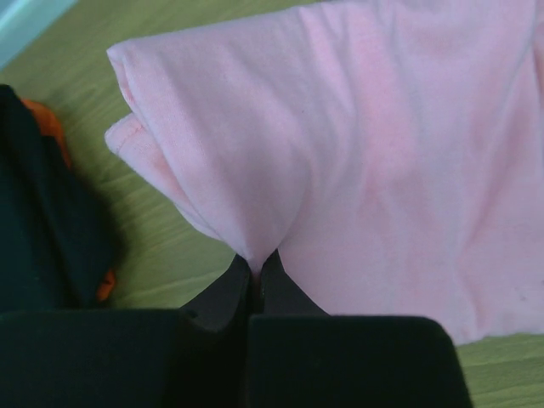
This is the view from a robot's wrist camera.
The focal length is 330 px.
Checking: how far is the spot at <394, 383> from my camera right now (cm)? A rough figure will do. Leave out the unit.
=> 3
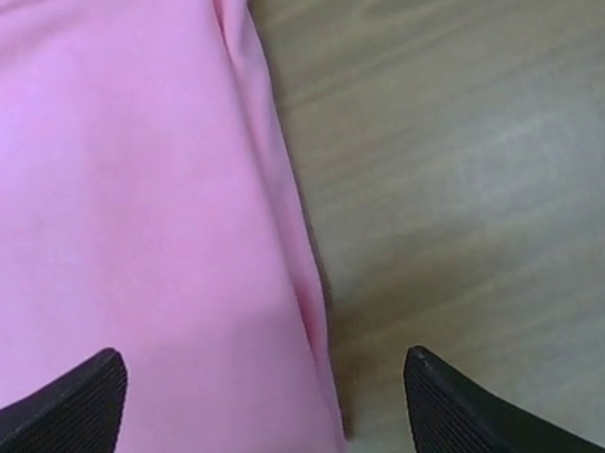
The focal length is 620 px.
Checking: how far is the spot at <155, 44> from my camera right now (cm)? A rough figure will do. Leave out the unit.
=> 21
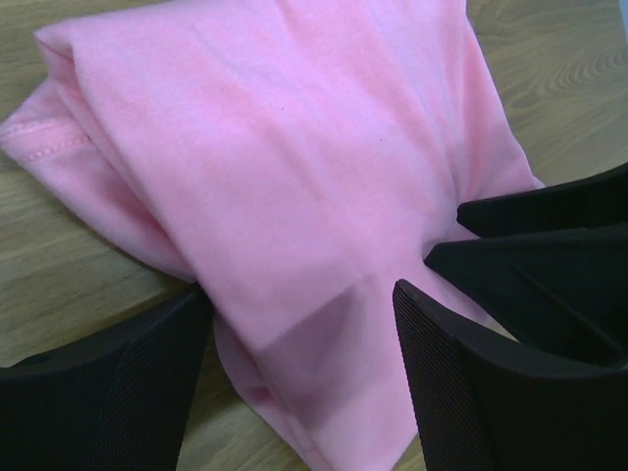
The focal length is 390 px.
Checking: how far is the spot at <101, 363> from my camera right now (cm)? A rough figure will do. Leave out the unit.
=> 7
